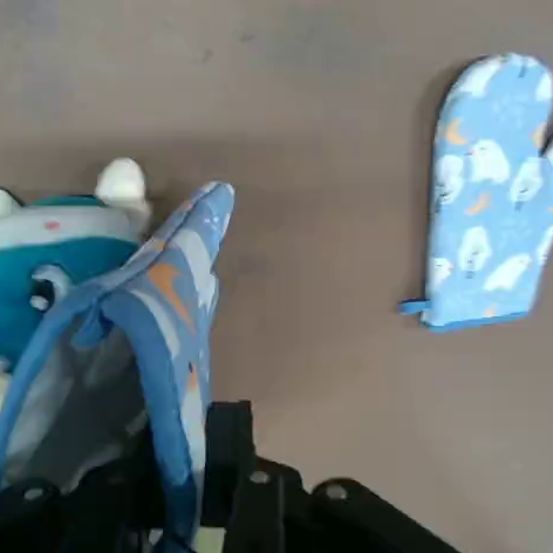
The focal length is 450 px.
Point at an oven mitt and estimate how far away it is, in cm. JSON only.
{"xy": [503, 193], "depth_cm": 42.5}
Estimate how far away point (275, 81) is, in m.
0.363
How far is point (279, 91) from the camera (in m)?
0.367
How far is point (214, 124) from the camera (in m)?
0.368
